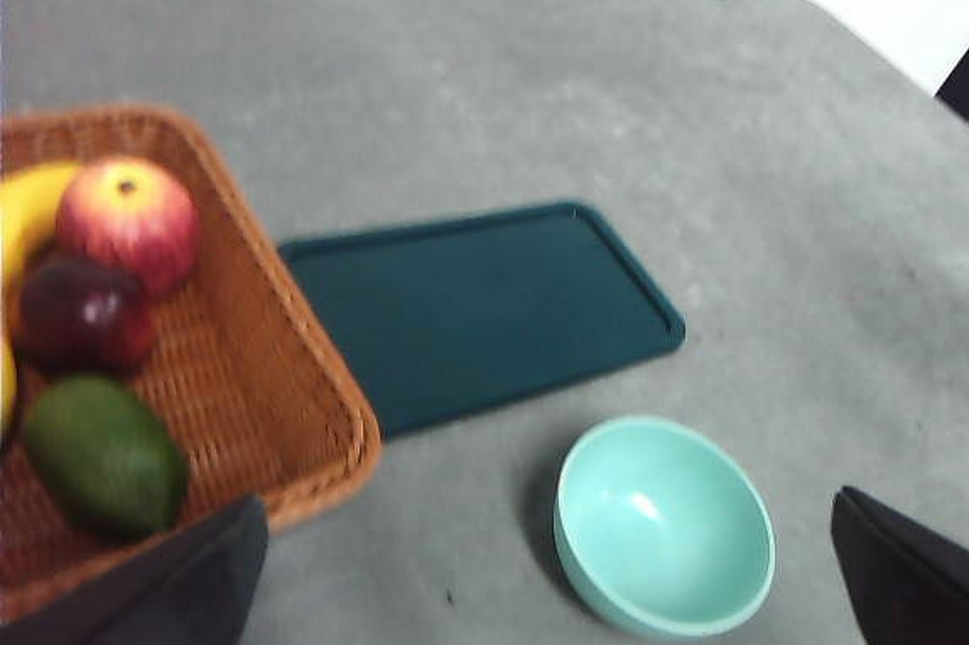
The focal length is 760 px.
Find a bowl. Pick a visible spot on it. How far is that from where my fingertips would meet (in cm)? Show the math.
Where the fingertips would meet: at (558, 512), depth ≈ 12.3 cm
Bowl: at (665, 547), depth ≈ 44.1 cm
Ahead = object depth − fingertip depth = 44.1 − 12.3 = 31.8 cm
Right of the fingertips ≈ 6.4 cm
Down from the fingertips ≈ 9.7 cm
Straight-line distance = √(ahead² + right² + down²) = √(31.8² + 6.4² + 9.7²) = 33.9 cm
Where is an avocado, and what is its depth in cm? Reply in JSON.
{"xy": [110, 463], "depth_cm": 32.6}
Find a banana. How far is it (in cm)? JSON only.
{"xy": [31, 193], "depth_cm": 41.4}
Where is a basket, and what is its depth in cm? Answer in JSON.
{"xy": [245, 379], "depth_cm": 42.2}
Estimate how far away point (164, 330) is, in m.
0.434
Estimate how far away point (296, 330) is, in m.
0.398
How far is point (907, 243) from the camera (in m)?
0.769
